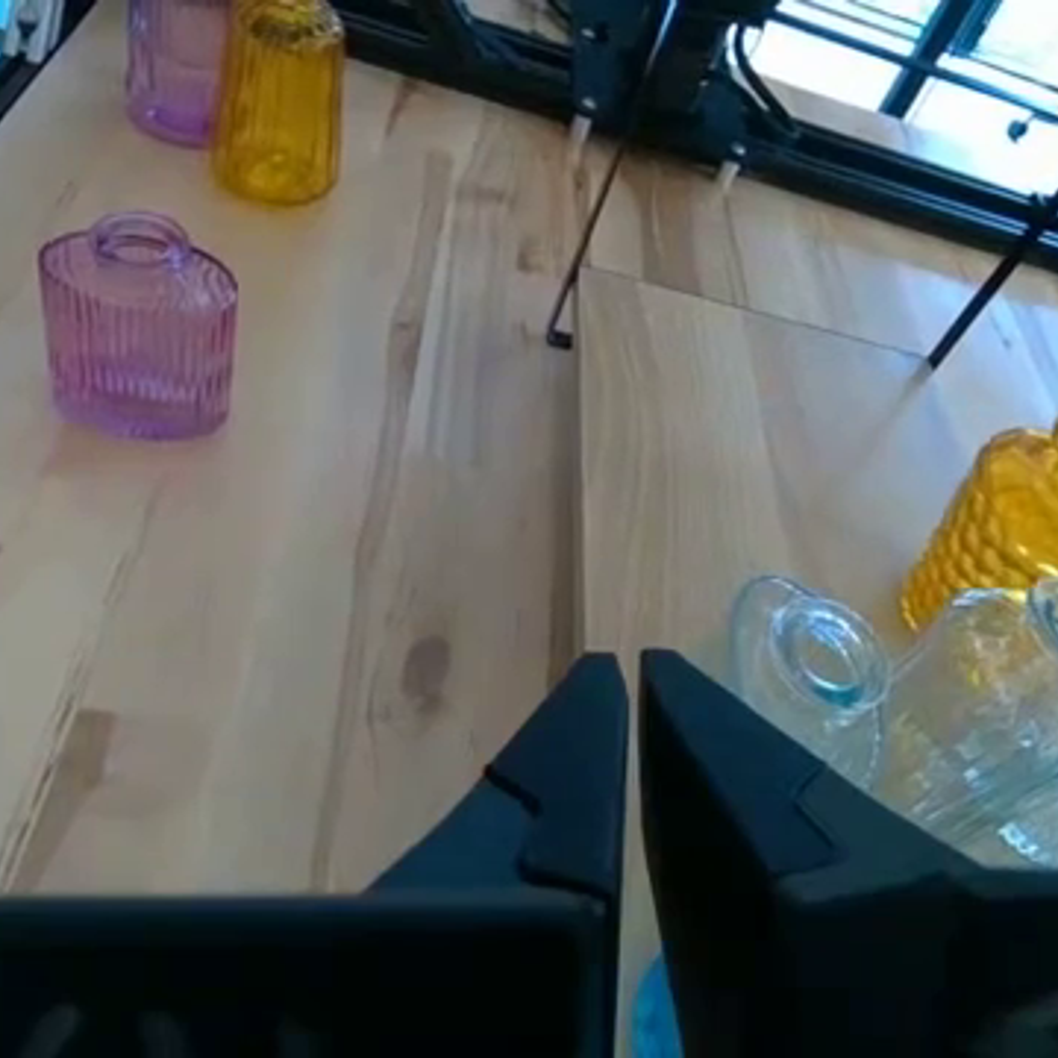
Would the ribbed pink vase at (x=139, y=289) go between two walls 5.4 inches apart? (Y/N)
Y

What distance is the ribbed pink vase at (x=139, y=289) from the camera at?
It's 13 inches away.

